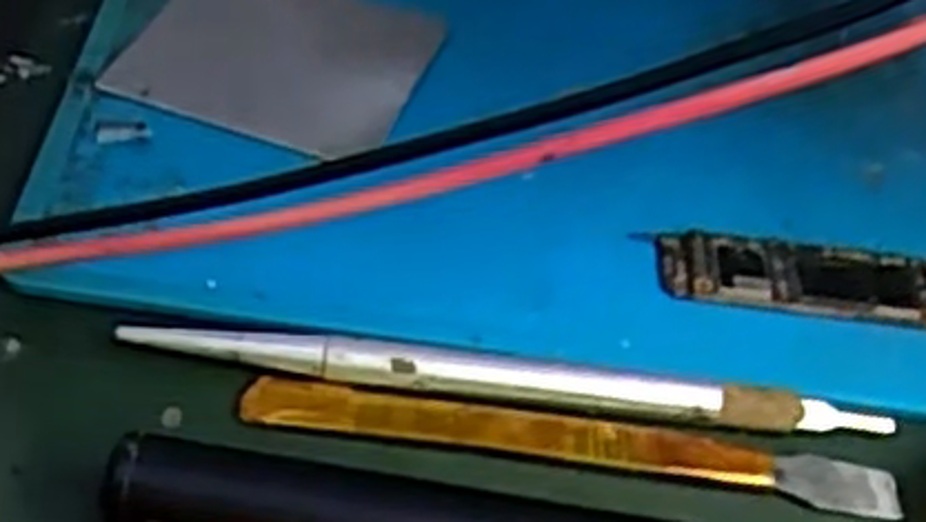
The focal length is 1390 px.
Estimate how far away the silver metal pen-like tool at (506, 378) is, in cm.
26.1
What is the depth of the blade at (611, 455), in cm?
25.6
